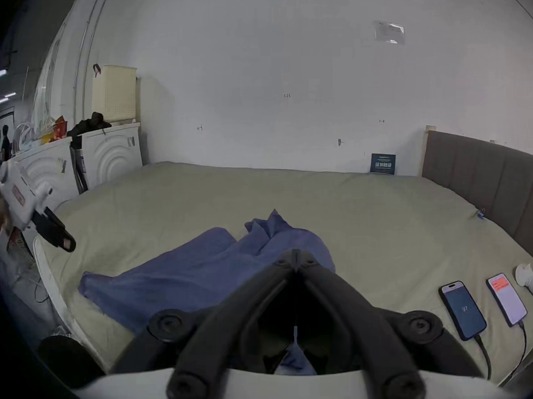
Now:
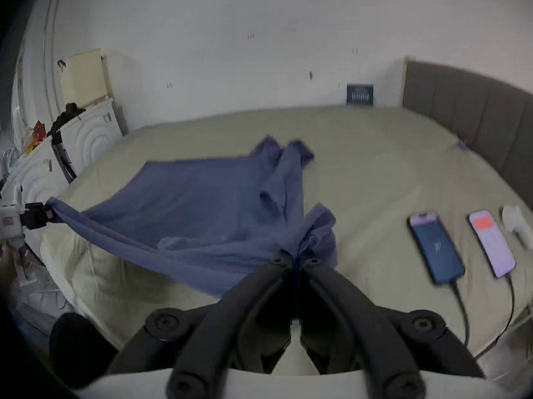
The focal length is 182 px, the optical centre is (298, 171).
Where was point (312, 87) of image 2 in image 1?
[339, 153]
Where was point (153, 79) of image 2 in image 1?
[184, 117]
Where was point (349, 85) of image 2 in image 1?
[373, 154]
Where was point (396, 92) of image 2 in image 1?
[416, 161]
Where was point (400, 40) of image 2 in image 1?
[422, 111]
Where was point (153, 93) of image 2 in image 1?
[181, 130]
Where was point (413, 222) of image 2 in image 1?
[444, 291]
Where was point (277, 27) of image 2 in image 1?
[312, 91]
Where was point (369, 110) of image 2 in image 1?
[392, 180]
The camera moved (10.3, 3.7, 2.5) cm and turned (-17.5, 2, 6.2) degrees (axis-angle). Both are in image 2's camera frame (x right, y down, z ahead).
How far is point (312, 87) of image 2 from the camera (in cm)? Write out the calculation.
Same point in image 1: (339, 153)
Lens distortion: too large to triangulate
Estimated depth ≈ 102.7 cm
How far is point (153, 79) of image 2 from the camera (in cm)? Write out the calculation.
Same point in image 1: (184, 117)
Lens distortion: too large to triangulate
Estimated depth ≈ 92.4 cm
